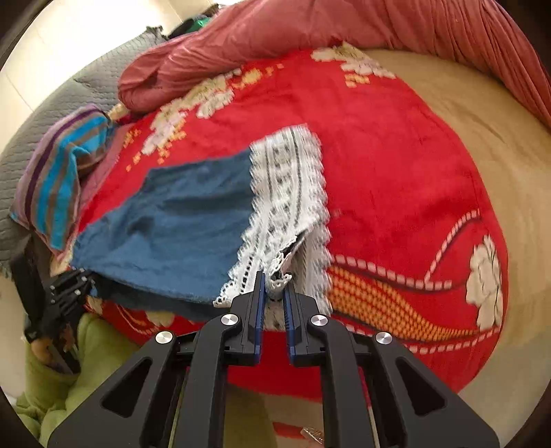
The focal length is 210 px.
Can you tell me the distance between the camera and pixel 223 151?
31.2cm

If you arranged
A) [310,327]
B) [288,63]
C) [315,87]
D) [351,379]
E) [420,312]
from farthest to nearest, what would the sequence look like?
[288,63]
[315,87]
[420,312]
[310,327]
[351,379]

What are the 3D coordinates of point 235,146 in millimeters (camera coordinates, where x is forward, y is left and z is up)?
(307, 59, 124)

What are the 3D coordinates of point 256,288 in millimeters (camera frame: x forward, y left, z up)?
(103, 9, -31)

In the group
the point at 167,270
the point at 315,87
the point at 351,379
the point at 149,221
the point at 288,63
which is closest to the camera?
the point at 351,379

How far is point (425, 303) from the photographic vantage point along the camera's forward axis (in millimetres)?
115

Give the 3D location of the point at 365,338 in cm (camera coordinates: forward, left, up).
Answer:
(6.9, -3.6, -4.4)

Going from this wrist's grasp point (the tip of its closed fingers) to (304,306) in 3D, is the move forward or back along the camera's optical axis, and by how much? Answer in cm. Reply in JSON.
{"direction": "back", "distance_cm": 3.9}

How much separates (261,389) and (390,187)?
221mm

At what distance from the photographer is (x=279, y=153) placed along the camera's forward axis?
214mm

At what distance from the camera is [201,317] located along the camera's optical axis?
174 mm

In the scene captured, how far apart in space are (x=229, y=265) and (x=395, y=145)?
0.208 meters

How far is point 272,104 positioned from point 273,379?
402 millimetres

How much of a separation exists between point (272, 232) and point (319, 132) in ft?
0.503

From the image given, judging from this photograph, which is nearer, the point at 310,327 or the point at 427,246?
the point at 310,327

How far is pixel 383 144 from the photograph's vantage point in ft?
0.629

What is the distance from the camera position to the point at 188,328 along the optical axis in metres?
0.183

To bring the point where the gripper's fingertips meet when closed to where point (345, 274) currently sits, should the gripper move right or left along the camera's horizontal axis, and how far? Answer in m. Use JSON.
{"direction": "right", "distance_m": 0.053}

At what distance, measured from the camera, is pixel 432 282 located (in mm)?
117

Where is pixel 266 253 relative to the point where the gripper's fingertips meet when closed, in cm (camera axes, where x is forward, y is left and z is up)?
(3.0, 0.6, 1.7)

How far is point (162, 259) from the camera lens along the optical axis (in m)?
0.218

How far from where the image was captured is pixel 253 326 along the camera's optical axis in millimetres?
76

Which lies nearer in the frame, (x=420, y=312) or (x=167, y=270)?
(x=420, y=312)

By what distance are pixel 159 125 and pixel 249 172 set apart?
0.519m

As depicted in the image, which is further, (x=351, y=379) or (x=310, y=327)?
(x=310, y=327)

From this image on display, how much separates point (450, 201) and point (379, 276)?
0.317 feet

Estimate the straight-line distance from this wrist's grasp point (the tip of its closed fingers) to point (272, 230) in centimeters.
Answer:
5.8
